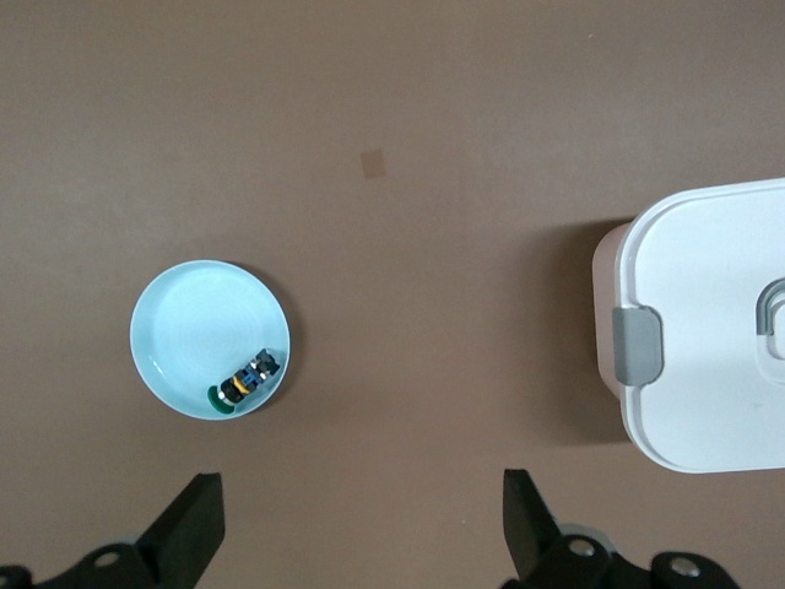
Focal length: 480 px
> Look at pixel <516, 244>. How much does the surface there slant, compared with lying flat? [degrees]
about 0°
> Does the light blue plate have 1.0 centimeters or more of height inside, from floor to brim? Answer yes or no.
yes
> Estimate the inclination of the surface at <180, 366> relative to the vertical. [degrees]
about 88°
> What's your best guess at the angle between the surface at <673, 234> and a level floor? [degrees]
about 1°
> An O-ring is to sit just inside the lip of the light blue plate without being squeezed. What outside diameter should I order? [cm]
about 17.3 centimeters
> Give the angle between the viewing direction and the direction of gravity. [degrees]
about 7°
